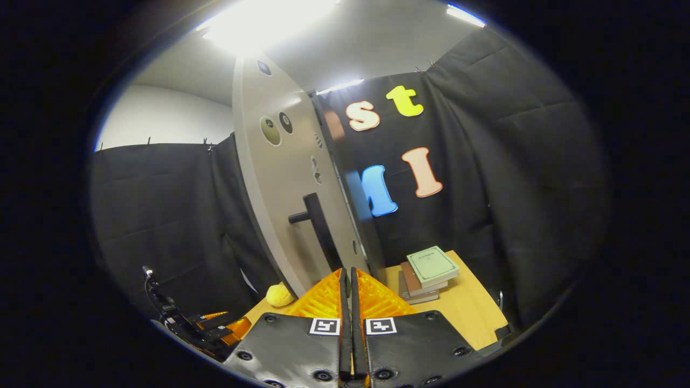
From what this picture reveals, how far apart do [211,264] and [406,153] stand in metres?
1.34

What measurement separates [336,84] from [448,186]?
1.06 metres

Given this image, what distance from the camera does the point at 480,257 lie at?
2.375 ft

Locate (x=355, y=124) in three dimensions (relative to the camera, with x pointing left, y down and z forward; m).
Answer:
(-0.054, -0.477, 0.896)

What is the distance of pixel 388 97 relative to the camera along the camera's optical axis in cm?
90.4

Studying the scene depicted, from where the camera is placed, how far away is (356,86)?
36.05 inches

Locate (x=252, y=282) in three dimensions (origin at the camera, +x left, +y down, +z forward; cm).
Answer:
(51.7, 52.7, 73.8)

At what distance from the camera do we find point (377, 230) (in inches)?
35.59

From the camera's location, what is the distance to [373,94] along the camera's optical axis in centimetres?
91.3

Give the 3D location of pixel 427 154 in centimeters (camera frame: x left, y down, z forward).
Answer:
(-46.2, -28.3, 87.7)

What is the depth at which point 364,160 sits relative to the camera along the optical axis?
0.90 m

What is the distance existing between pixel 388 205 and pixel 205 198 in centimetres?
101.3

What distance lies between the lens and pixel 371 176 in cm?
87.9

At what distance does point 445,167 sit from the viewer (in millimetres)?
861

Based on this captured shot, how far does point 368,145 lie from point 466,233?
0.82m

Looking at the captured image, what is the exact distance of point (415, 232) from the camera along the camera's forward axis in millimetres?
887

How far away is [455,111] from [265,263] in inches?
55.48

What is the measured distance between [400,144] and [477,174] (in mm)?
483
